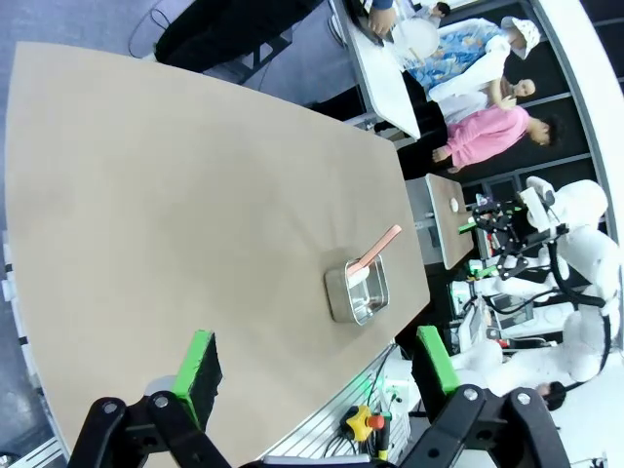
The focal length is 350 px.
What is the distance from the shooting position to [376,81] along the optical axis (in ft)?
4.411

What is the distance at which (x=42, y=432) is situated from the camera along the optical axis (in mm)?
785

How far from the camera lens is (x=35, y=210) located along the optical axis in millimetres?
281

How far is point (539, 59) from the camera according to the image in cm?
342.7

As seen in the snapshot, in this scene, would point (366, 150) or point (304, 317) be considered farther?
point (366, 150)

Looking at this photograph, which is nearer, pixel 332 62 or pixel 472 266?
pixel 472 266

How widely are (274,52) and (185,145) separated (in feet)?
5.096

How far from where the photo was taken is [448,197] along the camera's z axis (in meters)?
2.381

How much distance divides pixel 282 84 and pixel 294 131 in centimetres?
180.8

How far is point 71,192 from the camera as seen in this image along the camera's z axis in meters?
0.319

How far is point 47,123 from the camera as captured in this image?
29.8 cm

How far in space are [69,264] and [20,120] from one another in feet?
0.554

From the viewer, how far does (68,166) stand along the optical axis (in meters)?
0.319

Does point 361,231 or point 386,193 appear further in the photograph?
point 386,193

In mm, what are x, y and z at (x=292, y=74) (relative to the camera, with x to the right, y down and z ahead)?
(-135, -1221, 2431)

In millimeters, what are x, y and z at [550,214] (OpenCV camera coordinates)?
(437, -46, 544)

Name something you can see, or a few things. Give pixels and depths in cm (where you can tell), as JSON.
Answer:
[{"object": "table", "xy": [196, 195], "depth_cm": 46.8}, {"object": "tin", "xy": [358, 291]}]

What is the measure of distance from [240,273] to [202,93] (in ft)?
0.948
